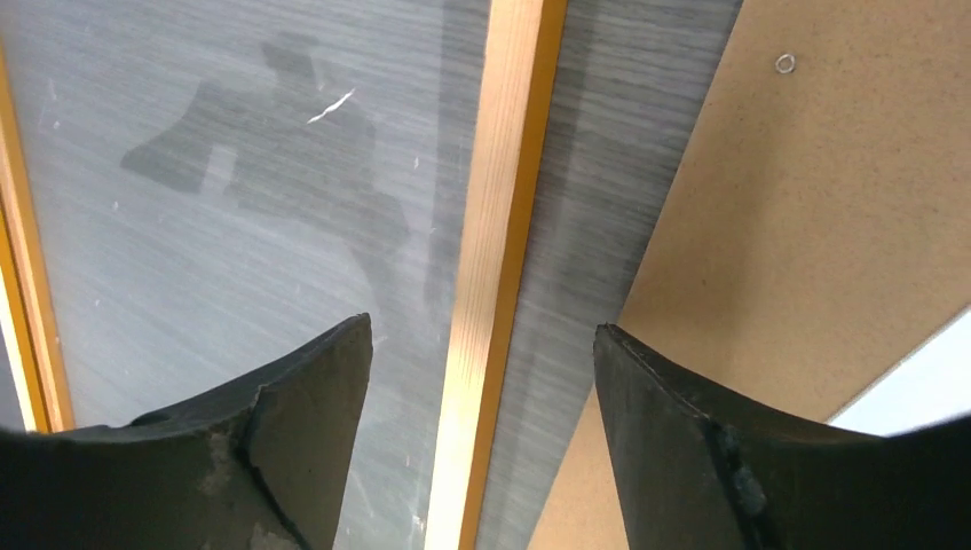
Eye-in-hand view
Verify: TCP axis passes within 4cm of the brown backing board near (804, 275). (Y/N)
N.
